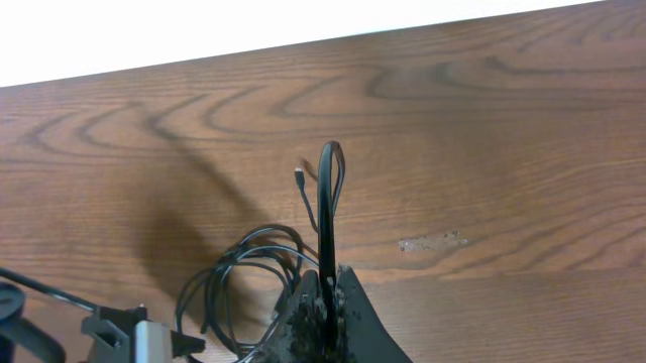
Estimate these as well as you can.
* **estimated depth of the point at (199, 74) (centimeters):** 50
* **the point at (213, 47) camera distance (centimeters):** 49
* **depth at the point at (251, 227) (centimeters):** 43
